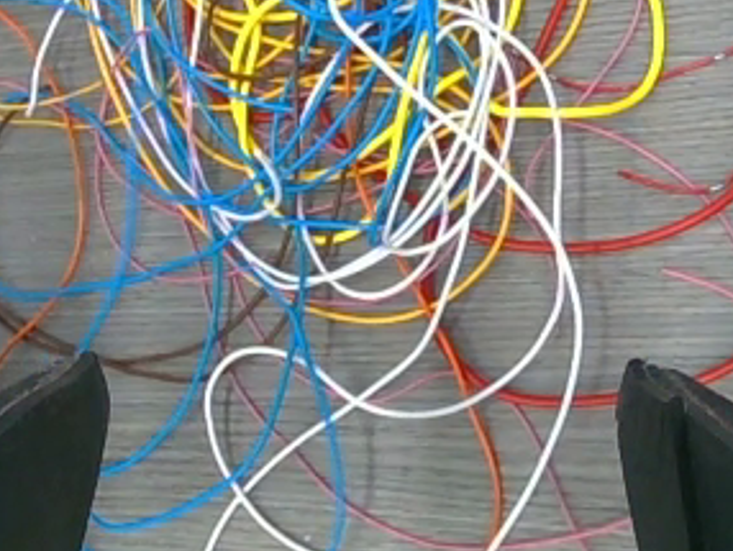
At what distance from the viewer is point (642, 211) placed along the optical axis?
11.47 inches

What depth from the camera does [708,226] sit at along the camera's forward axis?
28.4 cm

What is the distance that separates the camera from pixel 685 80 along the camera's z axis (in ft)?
0.96

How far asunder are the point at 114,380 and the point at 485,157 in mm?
149

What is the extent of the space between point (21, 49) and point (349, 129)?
0.14m

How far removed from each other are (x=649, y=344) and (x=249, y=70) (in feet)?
0.50

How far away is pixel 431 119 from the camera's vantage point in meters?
0.30

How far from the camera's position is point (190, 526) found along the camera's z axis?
32.2 centimetres

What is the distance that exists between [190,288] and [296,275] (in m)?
0.04

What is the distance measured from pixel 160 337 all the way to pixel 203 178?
0.06m

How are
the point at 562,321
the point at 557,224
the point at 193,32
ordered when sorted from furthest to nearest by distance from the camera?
the point at 193,32
the point at 562,321
the point at 557,224

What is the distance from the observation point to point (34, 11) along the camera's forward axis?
14.71 inches

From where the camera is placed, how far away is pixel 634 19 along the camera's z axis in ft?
0.97

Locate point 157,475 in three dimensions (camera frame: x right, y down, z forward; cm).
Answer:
(-6.8, 6.5, 32.9)

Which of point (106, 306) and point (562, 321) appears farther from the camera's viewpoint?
point (106, 306)

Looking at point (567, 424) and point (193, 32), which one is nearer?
point (567, 424)

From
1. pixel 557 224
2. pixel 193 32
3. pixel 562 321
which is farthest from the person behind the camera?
pixel 193 32

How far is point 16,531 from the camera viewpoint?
0.381 feet

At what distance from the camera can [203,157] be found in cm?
34.0

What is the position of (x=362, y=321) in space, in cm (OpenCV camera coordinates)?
(-0.1, 1.4, 31.3)

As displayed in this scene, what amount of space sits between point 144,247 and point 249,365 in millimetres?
58

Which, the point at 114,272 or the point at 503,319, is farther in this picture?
the point at 114,272

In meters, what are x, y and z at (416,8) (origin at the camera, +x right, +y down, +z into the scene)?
(0.014, -0.077, 0.290)
